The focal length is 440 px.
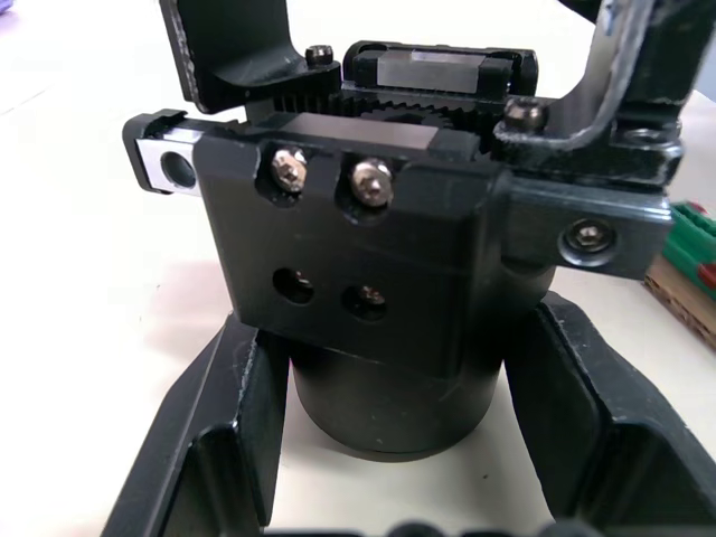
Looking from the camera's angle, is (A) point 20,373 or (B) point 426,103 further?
(A) point 20,373

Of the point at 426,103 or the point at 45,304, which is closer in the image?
the point at 426,103

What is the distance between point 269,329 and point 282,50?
47 mm

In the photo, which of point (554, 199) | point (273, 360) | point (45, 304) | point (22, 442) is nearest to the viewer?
point (554, 199)

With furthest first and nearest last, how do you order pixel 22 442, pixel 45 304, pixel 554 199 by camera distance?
1. pixel 45 304
2. pixel 22 442
3. pixel 554 199

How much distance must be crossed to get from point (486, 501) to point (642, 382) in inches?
1.57

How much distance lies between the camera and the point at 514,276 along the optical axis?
0.06m

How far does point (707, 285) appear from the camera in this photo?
0.12 metres

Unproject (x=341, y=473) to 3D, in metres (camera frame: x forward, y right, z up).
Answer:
(0.088, -0.003, -0.042)

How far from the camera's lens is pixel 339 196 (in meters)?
0.05

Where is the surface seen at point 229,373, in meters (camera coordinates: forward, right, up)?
(0.065, -0.019, -0.016)

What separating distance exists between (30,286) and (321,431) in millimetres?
102

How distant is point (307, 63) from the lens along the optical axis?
0.08 metres

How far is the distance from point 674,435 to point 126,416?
4.00 inches

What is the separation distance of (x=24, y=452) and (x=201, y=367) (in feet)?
0.19

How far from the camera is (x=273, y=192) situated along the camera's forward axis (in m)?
0.06

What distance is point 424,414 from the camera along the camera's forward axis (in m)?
0.08

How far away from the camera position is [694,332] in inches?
4.52

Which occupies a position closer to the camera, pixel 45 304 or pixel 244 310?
pixel 244 310

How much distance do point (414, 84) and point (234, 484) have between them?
0.230 ft

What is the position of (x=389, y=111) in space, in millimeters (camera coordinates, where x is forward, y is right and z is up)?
(75, 6, 26)

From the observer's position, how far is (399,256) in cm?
5.3

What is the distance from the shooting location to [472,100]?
0.245 ft
